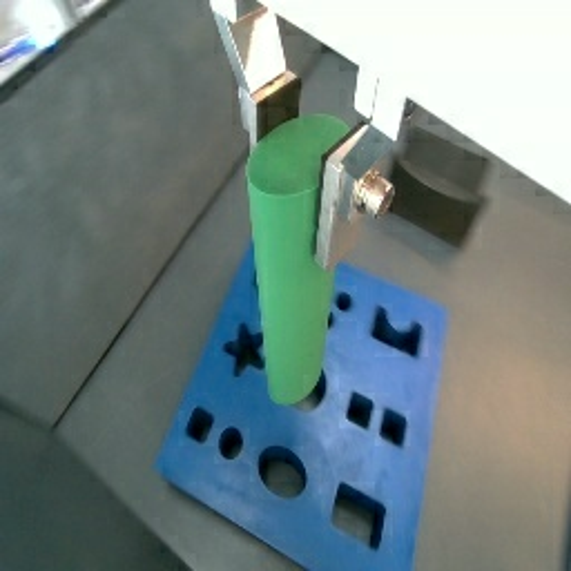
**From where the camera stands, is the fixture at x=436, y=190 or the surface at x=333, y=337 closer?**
the surface at x=333, y=337

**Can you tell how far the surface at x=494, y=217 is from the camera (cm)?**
around 49 centimetres

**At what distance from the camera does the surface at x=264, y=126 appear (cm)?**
around 14 centimetres

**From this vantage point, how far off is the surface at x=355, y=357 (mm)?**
around 356 millimetres

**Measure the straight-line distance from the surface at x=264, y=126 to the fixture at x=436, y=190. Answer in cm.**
around 37 centimetres

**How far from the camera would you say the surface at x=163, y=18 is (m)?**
around 0.46 metres

